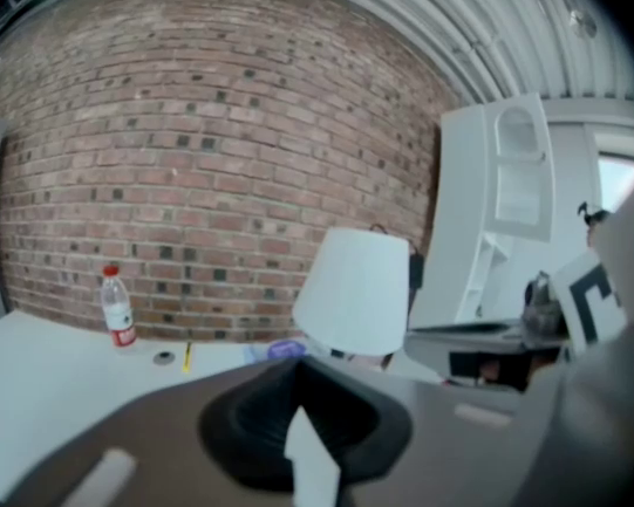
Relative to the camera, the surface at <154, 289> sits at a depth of 43.0 cm.
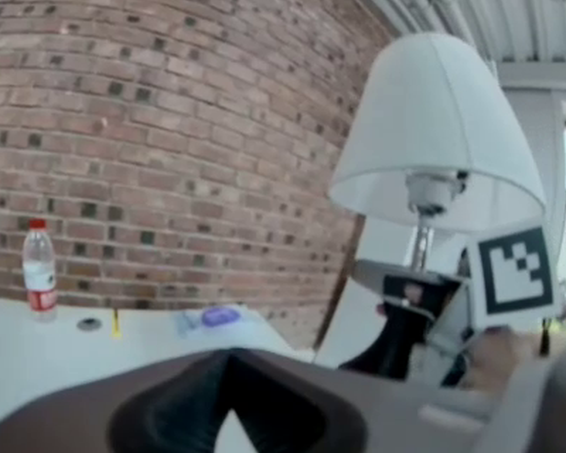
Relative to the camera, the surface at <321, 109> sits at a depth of 86.4 cm.
